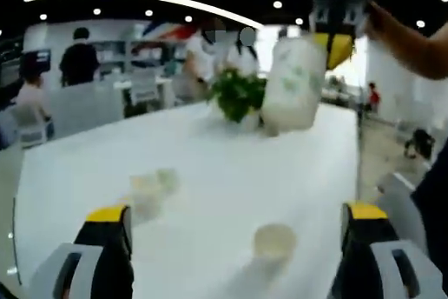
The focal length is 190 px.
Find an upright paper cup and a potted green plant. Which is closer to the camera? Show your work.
Upright paper cup: pixel (273, 243), depth ≈ 24.2 cm
Potted green plant: pixel (236, 93), depth ≈ 79.5 cm
Comparison: 24.2 < 79.5
Answer: upright paper cup
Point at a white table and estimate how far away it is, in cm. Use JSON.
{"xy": [194, 141], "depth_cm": 80.0}
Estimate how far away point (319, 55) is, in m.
0.164
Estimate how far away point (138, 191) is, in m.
0.360
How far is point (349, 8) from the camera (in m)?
0.167
